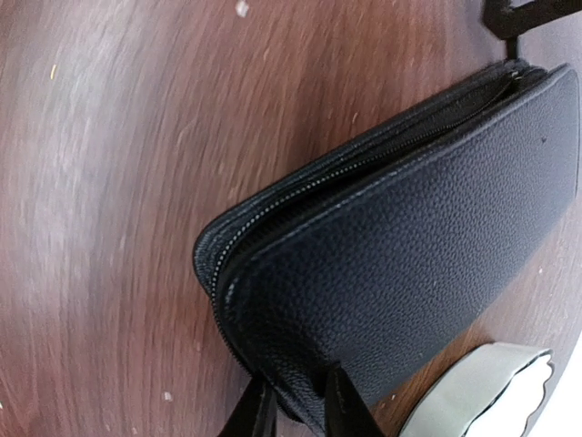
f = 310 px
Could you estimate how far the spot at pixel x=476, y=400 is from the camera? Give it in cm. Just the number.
12.6
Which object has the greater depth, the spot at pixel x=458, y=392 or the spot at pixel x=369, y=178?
spot at pixel x=458, y=392
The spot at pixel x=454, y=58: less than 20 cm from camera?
Yes
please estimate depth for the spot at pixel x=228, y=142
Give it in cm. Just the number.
9.9
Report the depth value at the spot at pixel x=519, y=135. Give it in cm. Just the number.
11.6
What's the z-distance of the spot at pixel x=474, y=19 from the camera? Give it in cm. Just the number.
13.0
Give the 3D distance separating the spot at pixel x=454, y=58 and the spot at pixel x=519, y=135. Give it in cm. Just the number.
5.0
